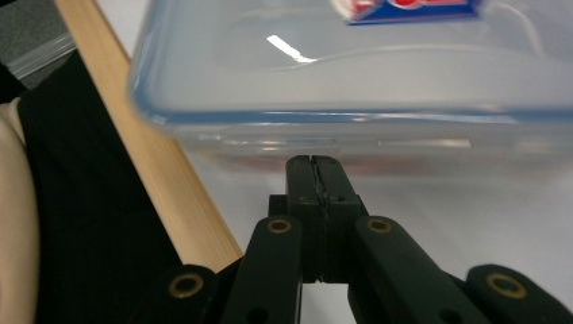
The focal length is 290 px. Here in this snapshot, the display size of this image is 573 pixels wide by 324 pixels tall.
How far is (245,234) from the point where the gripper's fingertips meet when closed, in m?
0.062

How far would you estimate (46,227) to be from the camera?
0.254 m

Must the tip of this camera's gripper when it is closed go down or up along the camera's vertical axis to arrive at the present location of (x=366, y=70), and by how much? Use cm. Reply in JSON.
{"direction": "up", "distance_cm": 6.1}

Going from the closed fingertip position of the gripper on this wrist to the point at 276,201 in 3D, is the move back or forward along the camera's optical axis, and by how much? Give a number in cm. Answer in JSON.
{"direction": "back", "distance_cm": 2.1}

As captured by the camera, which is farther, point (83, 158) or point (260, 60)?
point (83, 158)

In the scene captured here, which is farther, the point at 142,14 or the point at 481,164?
the point at 142,14

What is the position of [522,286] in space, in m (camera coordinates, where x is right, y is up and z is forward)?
(0.045, -0.024, 0.055)

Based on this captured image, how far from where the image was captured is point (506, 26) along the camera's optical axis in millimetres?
180

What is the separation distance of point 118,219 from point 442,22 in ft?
0.950

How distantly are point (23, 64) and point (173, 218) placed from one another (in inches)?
54.03

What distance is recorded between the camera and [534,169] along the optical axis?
0.526 ft

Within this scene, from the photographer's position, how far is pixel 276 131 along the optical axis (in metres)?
0.159

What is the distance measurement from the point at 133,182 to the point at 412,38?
0.252 metres

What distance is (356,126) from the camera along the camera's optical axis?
15.5 centimetres

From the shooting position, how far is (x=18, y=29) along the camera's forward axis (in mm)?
1157

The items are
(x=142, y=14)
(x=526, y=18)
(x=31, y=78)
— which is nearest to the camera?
(x=526, y=18)

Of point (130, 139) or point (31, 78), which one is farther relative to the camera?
point (31, 78)

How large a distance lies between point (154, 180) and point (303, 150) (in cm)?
8.8

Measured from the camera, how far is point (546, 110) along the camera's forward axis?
0.493 feet

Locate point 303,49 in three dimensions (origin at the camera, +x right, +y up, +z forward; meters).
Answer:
(0.011, 0.071, 0.186)

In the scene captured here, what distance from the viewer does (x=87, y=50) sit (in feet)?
0.706

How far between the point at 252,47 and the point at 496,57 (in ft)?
0.486

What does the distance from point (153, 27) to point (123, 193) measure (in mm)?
147

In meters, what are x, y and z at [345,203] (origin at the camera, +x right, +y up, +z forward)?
(0.016, -0.011, 0.079)

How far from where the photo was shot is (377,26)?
7.39 inches

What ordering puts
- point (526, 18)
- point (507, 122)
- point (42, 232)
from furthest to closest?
1. point (42, 232)
2. point (526, 18)
3. point (507, 122)

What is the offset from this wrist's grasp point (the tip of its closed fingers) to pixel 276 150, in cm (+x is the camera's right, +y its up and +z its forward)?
(-1.4, 1.3, 5.3)
